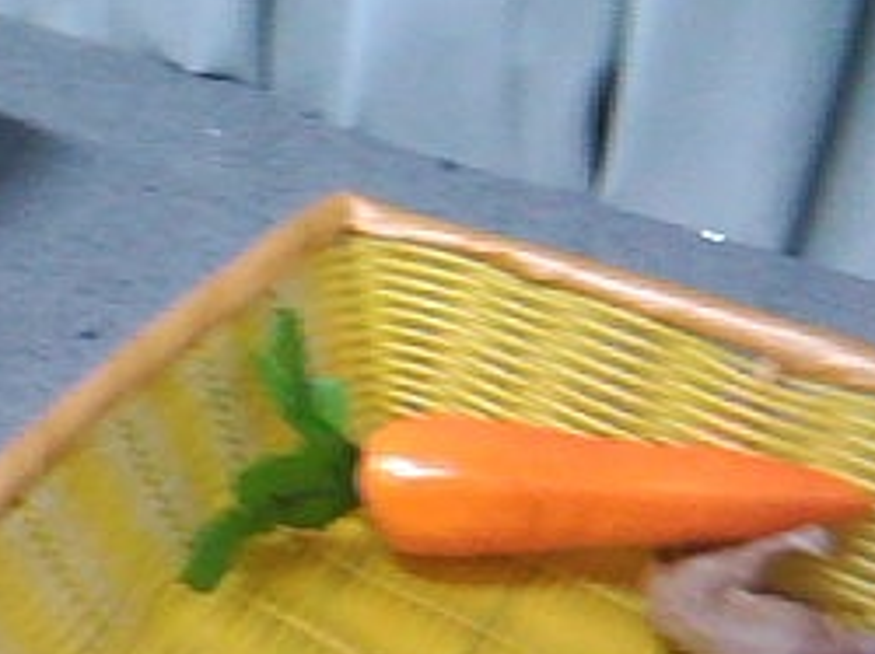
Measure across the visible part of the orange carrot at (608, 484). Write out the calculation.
Actual span ≈ 13.9 cm
Edge pixels: (358, 484), (855, 484)
Apparent span = 855 - 358 = 497 px
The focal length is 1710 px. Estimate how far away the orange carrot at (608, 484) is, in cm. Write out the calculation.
Distance = focal length × actual span / apparent span = 1710 × 13.9 / 497 = 47.8 cm
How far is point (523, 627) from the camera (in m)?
0.483
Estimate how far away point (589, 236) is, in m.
0.669
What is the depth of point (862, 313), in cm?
63.5
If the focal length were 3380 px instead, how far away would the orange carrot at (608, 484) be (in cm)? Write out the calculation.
Distance = focal length × actual span / apparent span = 3380 × 13.9 / 497 = 94.5 cm
